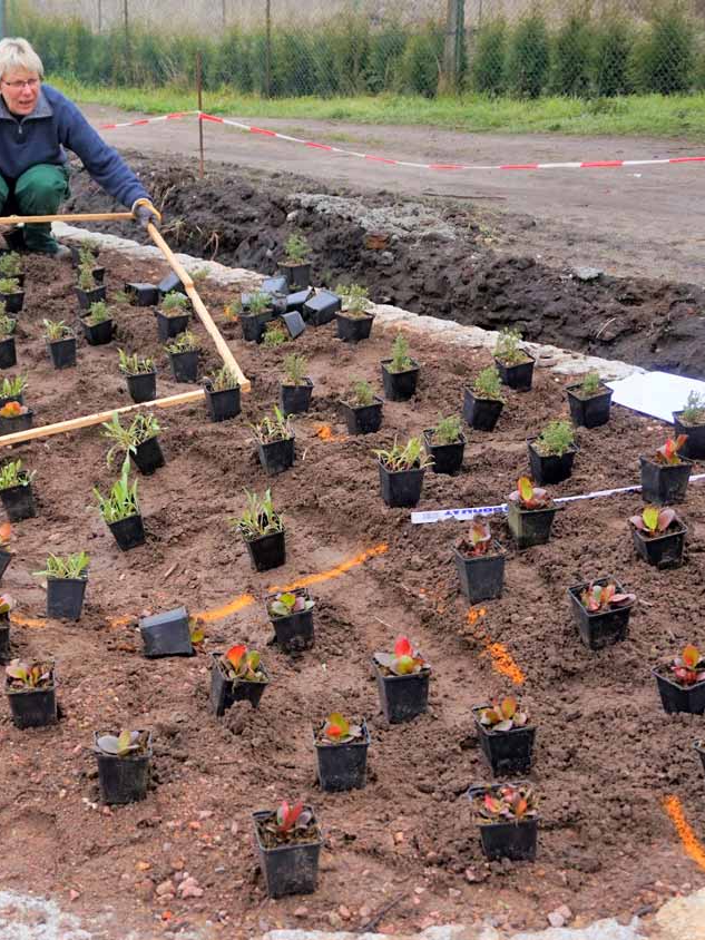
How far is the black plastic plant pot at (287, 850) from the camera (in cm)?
275.2
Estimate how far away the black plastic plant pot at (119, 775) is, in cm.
309.4
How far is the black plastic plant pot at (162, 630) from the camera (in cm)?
377.0
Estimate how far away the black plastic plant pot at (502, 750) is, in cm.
311.7
